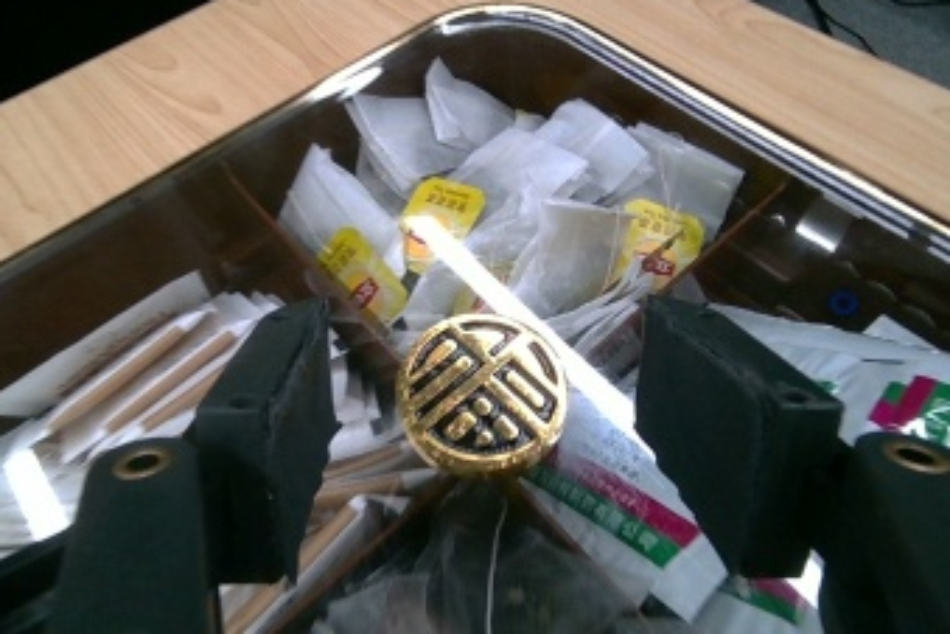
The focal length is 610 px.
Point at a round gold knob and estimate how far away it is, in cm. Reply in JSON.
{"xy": [480, 380], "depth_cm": 11.8}
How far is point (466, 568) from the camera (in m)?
0.126
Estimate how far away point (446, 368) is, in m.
0.120
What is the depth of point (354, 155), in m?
0.208
